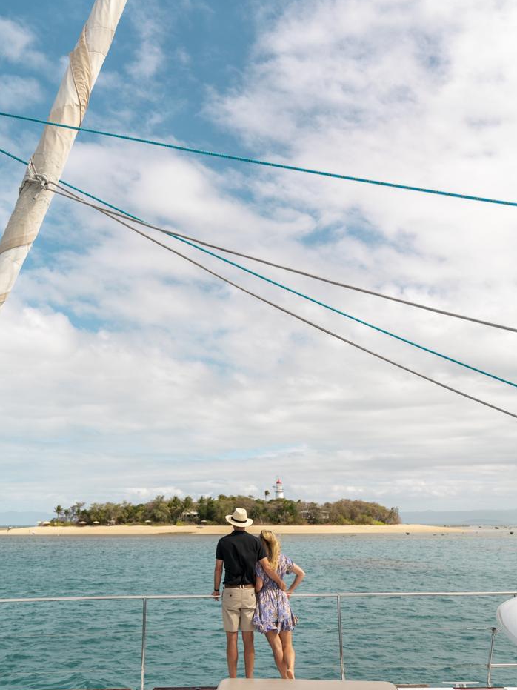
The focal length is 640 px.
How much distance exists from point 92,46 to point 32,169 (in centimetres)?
105

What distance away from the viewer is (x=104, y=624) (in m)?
22.7

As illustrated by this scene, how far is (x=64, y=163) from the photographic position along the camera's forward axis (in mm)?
4744

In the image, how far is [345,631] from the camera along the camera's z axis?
21688 mm

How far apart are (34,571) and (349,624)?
43085 mm

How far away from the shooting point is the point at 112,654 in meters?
17.7

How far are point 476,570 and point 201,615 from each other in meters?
40.7

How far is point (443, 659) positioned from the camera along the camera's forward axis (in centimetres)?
1779

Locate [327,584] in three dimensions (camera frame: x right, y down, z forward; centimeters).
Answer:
(475, 1643, 4390)

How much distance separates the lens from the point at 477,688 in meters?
6.71

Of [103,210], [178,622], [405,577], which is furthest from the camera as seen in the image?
[405,577]

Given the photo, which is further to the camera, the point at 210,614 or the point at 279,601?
the point at 210,614

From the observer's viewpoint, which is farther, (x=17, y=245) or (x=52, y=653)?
(x=52, y=653)

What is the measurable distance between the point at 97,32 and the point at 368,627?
2263 cm

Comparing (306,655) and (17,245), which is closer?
(17,245)

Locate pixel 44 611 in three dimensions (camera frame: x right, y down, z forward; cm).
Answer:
(-893, 1106, 2641)

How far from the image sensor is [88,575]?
5142cm

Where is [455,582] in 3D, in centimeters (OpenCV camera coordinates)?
(1455, 1747, 4729)

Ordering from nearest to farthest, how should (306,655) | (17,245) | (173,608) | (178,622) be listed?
(17,245)
(306,655)
(178,622)
(173,608)

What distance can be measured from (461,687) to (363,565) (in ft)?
189

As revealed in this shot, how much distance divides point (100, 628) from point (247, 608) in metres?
17.9

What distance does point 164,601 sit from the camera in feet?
95.6

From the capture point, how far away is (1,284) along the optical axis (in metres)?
4.49
